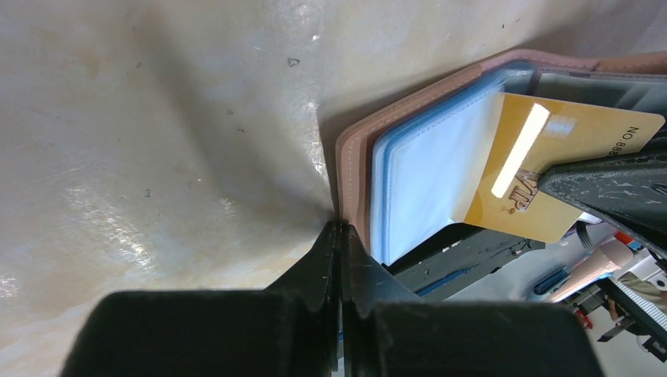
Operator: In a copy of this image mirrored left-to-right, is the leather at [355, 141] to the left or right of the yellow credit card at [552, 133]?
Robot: right
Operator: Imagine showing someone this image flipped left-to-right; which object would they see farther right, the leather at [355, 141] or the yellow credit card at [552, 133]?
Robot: the leather
